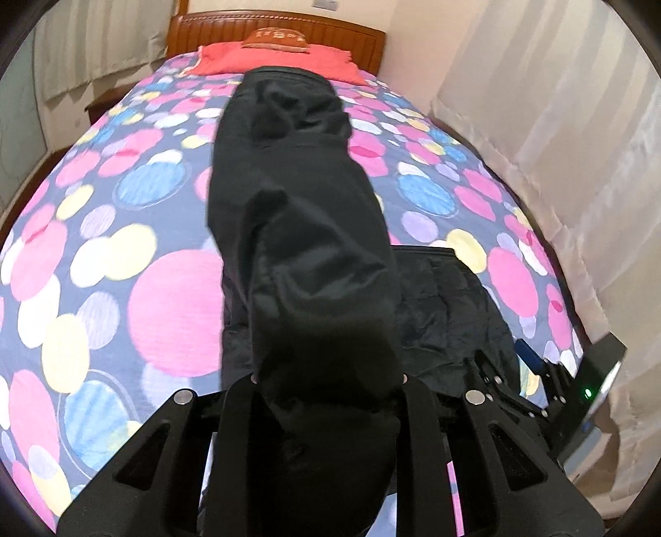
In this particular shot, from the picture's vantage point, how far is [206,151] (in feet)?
1.562

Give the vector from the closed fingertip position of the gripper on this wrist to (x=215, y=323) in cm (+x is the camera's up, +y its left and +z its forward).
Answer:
(-3.3, 14.3, 15.1)

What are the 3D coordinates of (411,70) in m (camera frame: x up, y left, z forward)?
(1.146, -0.458, 1.096)

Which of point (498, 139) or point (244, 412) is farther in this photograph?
point (498, 139)

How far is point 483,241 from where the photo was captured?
0.505 metres

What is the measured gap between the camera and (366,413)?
73 mm

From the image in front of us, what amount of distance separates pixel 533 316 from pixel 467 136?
76.6 centimetres

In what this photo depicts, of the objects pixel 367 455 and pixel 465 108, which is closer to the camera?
pixel 367 455

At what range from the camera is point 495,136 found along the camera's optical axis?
2.257ft

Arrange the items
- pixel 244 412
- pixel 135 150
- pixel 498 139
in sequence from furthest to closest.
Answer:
pixel 498 139, pixel 135 150, pixel 244 412

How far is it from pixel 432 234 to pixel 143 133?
0.778 m

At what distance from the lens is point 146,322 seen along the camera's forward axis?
245 mm

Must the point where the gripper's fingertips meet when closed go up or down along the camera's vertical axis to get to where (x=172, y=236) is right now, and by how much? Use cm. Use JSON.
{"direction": "up", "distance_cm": 8.3}

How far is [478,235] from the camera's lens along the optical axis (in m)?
0.514

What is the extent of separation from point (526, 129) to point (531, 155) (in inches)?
3.62

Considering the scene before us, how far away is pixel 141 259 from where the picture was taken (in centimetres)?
29.2

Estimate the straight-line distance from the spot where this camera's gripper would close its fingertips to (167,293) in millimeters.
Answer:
260

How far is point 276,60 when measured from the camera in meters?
0.961

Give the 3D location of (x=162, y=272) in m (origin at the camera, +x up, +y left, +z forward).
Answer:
(-0.006, 0.233, 0.294)

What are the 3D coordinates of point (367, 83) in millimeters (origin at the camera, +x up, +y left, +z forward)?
(1017, -189, 1125)

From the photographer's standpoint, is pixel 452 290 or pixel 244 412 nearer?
pixel 244 412

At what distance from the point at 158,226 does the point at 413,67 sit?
1512mm

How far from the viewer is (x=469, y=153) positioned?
814mm

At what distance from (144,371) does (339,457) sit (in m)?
0.263

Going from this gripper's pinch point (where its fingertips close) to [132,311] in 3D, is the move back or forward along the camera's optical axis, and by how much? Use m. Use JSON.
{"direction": "forward", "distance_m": 0.113}

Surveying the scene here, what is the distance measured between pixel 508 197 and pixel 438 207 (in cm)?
41.3

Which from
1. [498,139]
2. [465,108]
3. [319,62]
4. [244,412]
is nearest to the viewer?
[244,412]
